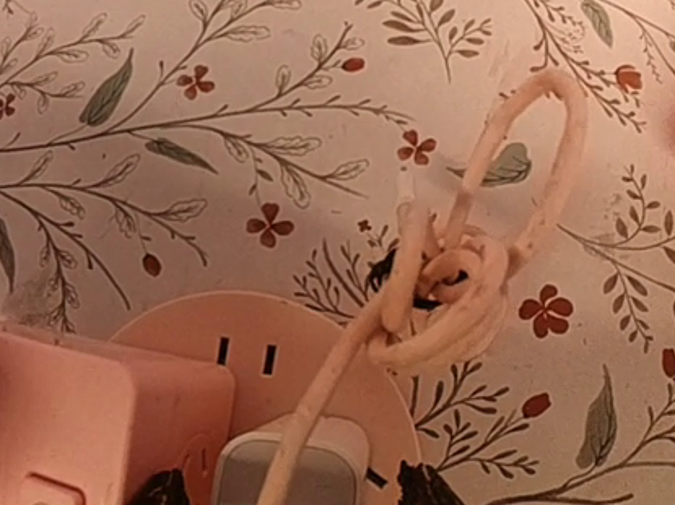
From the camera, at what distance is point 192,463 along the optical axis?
10.5 cm

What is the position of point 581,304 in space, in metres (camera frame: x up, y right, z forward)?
(-0.017, 0.078, 0.166)

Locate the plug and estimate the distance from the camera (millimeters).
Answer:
[309, 499], 92 millimeters

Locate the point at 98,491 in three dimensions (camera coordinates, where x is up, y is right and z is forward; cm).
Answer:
(-3.9, -3.7, 7.8)

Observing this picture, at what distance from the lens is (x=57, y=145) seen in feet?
0.625

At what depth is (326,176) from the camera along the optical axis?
0.180m

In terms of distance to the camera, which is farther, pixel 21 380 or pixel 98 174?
pixel 98 174

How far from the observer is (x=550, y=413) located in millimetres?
160

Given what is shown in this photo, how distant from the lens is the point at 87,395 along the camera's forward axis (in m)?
0.081

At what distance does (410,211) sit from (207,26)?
0.106m

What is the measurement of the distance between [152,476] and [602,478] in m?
0.138

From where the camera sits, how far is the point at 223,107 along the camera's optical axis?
0.619 ft

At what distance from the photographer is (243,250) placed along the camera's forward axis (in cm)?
17.7

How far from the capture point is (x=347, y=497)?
0.092 meters

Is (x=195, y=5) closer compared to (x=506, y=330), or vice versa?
(x=506, y=330)

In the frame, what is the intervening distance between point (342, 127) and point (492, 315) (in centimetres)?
7.9

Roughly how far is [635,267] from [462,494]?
0.091 m

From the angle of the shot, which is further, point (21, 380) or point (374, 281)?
point (374, 281)
